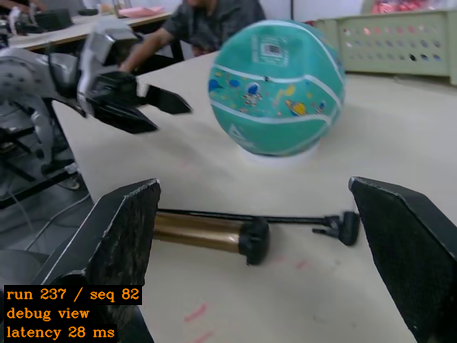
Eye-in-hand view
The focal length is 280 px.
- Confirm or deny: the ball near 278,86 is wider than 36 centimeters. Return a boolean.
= False
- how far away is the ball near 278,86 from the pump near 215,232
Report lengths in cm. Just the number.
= 17.4
